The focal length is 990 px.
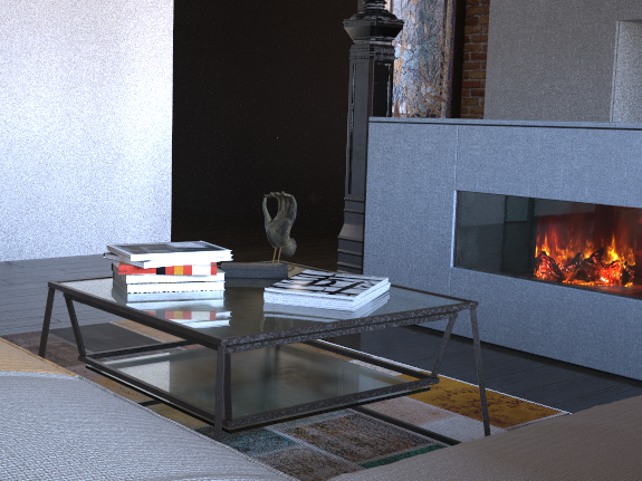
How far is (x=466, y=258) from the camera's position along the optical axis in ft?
12.6

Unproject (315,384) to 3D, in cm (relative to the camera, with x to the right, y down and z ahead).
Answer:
(-1, 35, 241)

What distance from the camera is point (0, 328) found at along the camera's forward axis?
374cm

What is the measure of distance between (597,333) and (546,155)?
0.63 metres

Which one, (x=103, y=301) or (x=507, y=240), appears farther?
(x=507, y=240)

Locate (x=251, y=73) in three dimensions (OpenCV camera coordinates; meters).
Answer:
(-0.55, -1.33, 7.83)

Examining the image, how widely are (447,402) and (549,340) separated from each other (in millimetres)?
732

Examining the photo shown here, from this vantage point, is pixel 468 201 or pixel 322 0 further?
pixel 322 0

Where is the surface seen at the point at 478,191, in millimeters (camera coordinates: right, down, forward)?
(584, -183, 3749)

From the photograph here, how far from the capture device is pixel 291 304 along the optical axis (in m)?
2.30

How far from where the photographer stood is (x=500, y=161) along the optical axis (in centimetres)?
366

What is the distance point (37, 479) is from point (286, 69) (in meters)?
6.56

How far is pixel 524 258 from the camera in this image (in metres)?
3.63

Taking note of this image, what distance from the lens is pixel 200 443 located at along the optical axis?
4.63 feet

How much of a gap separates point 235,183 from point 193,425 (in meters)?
5.55

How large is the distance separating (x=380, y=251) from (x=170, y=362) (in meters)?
1.74

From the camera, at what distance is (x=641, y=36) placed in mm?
6050

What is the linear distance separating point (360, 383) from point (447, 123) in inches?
66.1

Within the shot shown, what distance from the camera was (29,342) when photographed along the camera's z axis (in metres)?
3.50

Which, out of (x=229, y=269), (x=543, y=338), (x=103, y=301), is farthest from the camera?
(x=543, y=338)

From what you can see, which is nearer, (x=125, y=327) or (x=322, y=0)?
(x=125, y=327)

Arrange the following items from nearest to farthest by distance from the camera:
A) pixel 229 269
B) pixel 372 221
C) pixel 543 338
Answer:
pixel 229 269 < pixel 543 338 < pixel 372 221

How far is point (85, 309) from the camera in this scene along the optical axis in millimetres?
4155
